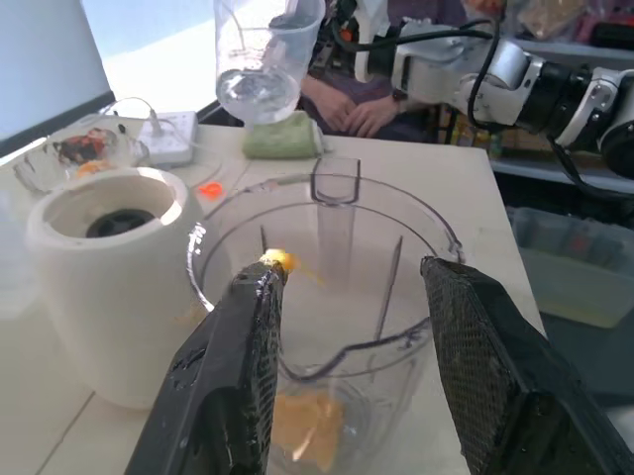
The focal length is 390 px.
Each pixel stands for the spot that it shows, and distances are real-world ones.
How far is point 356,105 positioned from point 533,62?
688mm

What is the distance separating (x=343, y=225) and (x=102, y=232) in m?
0.174

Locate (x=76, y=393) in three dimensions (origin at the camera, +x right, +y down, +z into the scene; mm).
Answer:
(-199, 131, 323)

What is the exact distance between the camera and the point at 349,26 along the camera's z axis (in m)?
0.346

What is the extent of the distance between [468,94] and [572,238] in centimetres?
109.4

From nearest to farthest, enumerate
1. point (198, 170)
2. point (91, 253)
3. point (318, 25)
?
point (91, 253) → point (318, 25) → point (198, 170)

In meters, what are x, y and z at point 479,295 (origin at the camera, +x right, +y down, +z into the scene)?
(0.032, 0.011, 0.074)

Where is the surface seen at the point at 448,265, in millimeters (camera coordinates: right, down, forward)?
(32, 7, 92)

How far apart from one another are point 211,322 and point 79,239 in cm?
21.8

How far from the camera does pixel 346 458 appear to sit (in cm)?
27.0

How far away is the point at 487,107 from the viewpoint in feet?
1.119

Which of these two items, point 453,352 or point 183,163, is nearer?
point 453,352

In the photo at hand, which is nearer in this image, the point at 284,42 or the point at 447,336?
the point at 447,336

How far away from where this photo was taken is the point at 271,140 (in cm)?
67.0

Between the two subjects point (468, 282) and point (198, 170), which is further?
point (198, 170)

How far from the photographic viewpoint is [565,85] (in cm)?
31.8

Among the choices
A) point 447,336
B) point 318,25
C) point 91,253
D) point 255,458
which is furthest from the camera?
point 318,25

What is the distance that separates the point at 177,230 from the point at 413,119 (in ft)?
2.871

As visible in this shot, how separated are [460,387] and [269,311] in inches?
1.63

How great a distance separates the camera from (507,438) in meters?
0.061

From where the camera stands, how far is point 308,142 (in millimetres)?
659

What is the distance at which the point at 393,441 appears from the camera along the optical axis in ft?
0.921

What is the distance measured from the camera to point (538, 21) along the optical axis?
1.142 m
